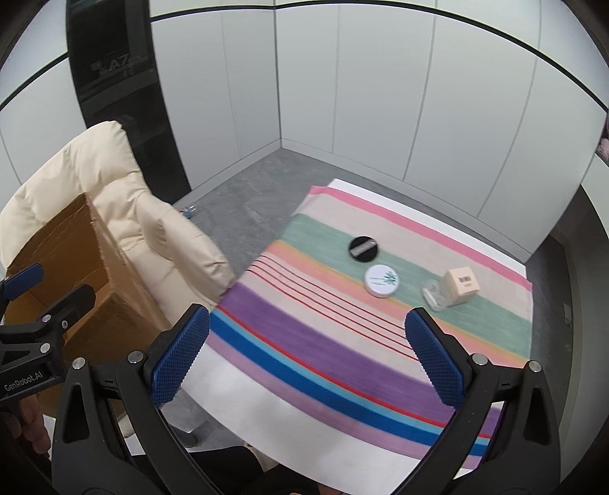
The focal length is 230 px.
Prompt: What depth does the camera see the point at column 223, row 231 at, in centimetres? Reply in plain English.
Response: In this image, the depth of the point at column 223, row 231 is roughly 108.9 cm.

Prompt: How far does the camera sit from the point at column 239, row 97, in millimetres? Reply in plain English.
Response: The z-distance from the camera to the point at column 239, row 97 is 1104 mm.

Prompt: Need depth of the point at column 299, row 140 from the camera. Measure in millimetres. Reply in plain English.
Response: The point at column 299, row 140 lies at roughly 1483 mm from the camera.

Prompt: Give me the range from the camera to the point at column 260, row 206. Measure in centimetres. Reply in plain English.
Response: The distance from the camera to the point at column 260, row 206 is 119.9 cm.

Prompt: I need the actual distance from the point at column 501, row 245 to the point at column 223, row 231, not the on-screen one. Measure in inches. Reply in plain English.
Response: Straight-line distance, the point at column 501, row 245 to the point at column 223, row 231: 59.8 in.

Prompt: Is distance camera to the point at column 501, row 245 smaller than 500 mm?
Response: No.

